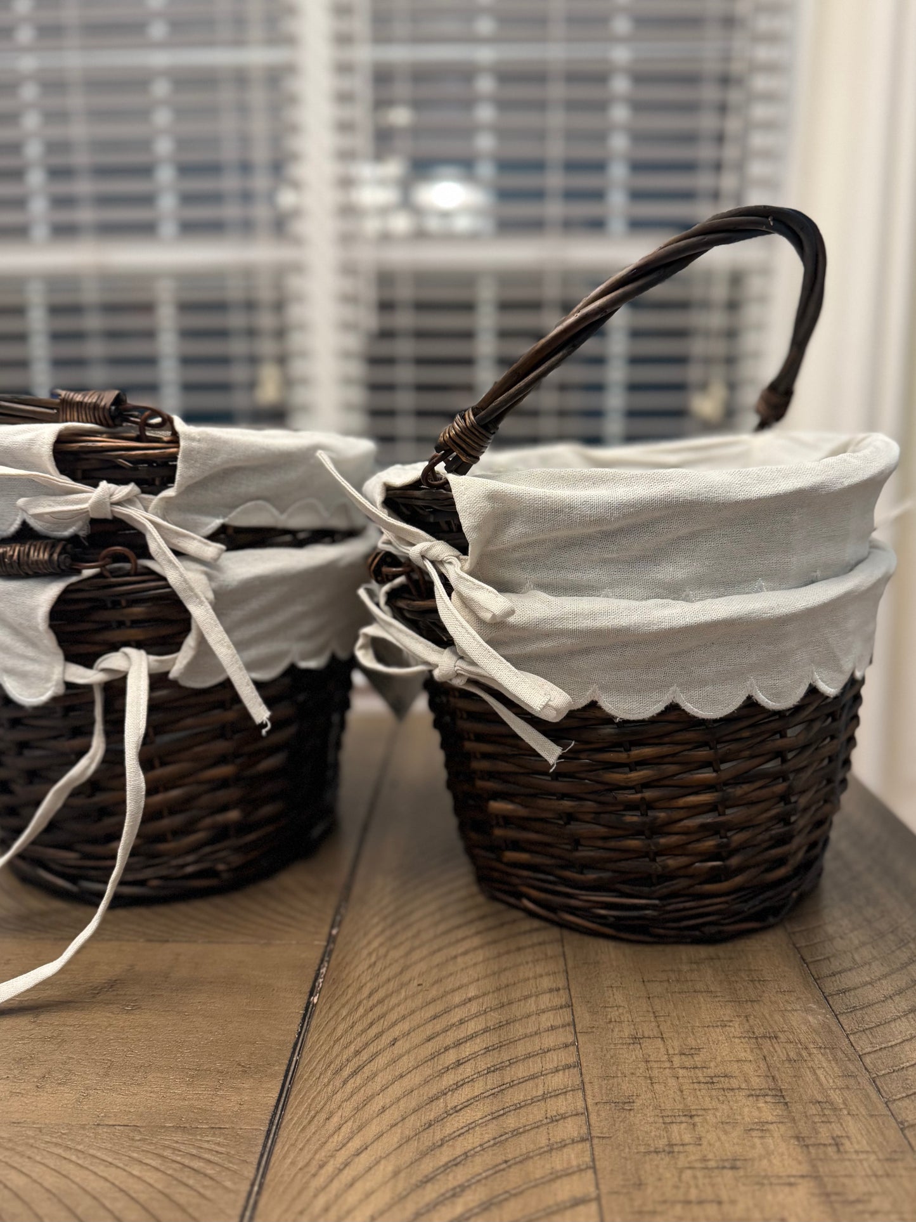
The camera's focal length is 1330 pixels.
How far is the basket handle at (622,292) from where the picture was taken, in metres? 0.618
How far is the surface at (249,1038) from me, looking through this camera, in metres? 0.649
Of the linen liner at (636,589) and the surface at (37,933), which is a longer way from the camera? surface at (37,933)
Give me the depth of the surface at (399,579). Measure in metres. 0.700
